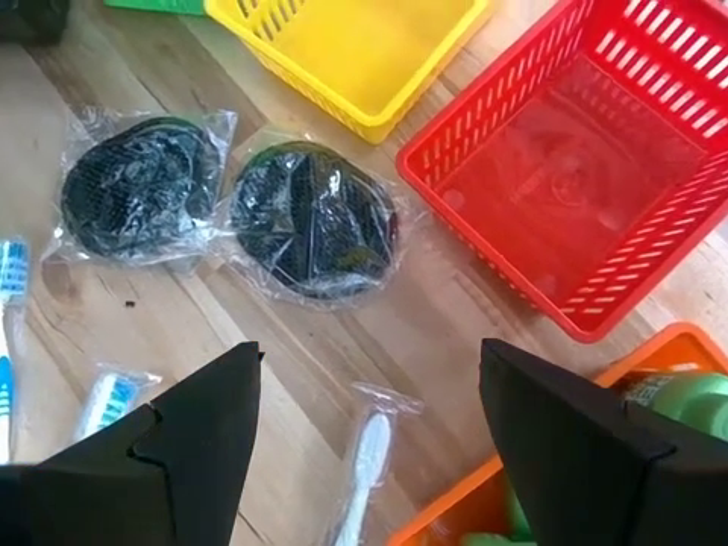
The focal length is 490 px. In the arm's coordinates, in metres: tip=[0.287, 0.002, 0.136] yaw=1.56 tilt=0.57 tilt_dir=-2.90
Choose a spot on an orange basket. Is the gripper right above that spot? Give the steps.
Orange basket: at (687, 342)
Where the gripper would land: (397, 365)
Error right in the image ≈ 0.116 m
Error up in the image ≈ 0.008 m
Image right, in the arm's axes = (cos(yaw), sin(yaw)) = (cos(1.56), sin(1.56)) = (0.011, 1.000)
Image up, in the arm's axes = (-sin(yaw), cos(yaw)) = (-1.000, 0.011)
Move = error right · image right + error up · image up = 0.116 · (0.011, 1.000) + 0.008 · (-1.000, 0.011) = (-0.007, 0.116) m
New position = tip + move = (0.287, 0.002) + (-0.007, 0.116) = (0.280, 0.118) m
Distance to move = √((-0.007)² + 0.116²) = 0.116 m
Lined up (within 0.02 m)? 0.116 ≥ 0.02, so no
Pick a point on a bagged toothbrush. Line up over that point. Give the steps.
Bagged toothbrush: at (387, 404)
Where the gripper would land: (397, 365)
Error right in the image ≈ -0.006 m
Error up in the image ≈ -0.020 m
Image right, in the arm's axes = (cos(yaw), sin(yaw)) = (cos(1.56), sin(1.56)) = (0.011, 1.000)
Image up, in the arm's axes = (-sin(yaw), cos(yaw)) = (-1.000, 0.011)
Move = error right · image right + error up · image up = -0.006 · (0.011, 1.000) + (-0.020) · (-1.000, 0.011) = (0.020, -0.006) m
New position = tip + move = (0.287, 0.002) + (0.020, -0.006) = (0.307, -0.004) m
Distance to move = √(0.020² + (-0.006)²) = 0.021 m
Lined up before the move (within 0.02 m)? 0.021 ≥ 0.02, so no
